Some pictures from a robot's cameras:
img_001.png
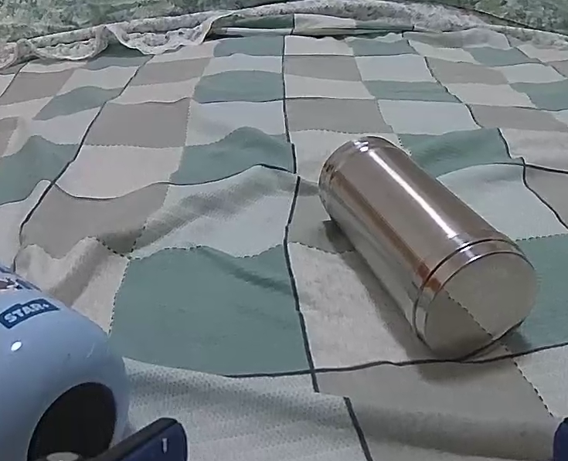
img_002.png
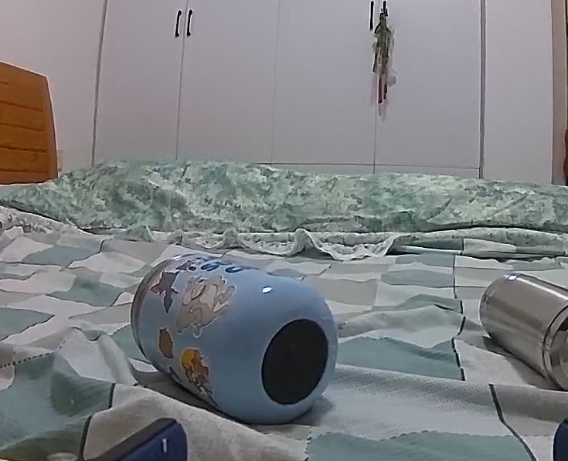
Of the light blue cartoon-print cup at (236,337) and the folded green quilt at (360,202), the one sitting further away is the folded green quilt.
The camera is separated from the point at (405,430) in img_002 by twenty-seven centimetres.
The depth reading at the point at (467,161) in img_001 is forty-seven centimetres.
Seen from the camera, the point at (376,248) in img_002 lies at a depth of one hundred nine centimetres.
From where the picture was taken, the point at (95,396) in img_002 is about twenty-six centimetres away.
